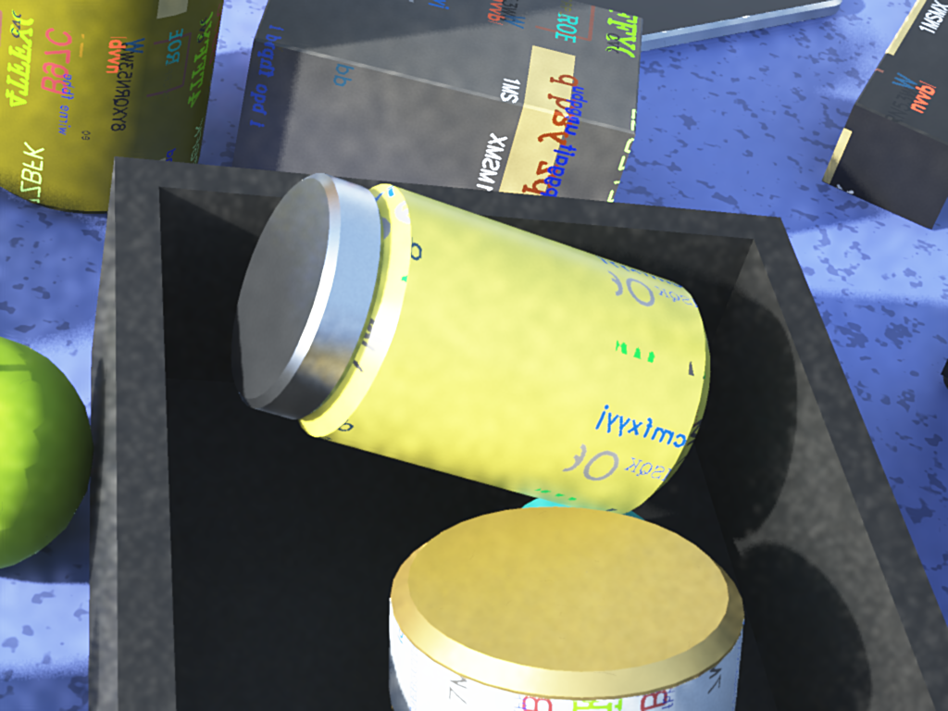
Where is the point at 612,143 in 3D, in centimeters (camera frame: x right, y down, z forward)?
(4.6, -7.0, 62.5)

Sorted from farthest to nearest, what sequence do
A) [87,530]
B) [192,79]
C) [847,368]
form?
[847,368], [192,79], [87,530]

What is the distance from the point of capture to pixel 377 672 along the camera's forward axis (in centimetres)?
50.6

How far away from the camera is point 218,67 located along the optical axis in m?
0.70

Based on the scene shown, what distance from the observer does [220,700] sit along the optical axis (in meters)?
0.49

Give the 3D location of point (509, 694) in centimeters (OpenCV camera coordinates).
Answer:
(0.8, 7.5, 42.2)

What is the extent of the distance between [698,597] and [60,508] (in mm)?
164

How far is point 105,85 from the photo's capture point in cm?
58.4

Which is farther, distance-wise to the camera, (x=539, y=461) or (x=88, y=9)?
(x=88, y=9)

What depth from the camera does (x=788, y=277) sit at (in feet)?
1.82

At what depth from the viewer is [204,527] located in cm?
53.1

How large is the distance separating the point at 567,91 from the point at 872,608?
0.23 metres

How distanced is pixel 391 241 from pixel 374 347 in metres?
0.03

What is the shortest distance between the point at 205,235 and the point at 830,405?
18.0 centimetres

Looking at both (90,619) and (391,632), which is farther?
(90,619)

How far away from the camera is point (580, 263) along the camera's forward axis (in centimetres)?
49.9

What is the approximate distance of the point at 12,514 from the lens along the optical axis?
474mm
